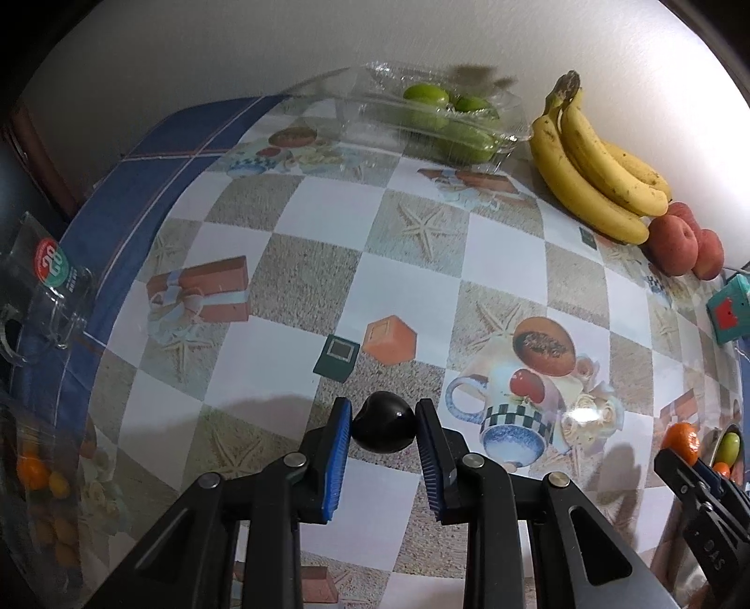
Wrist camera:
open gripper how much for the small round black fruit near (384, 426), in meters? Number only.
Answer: 0.024
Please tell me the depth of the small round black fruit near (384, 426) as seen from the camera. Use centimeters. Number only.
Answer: 10.4
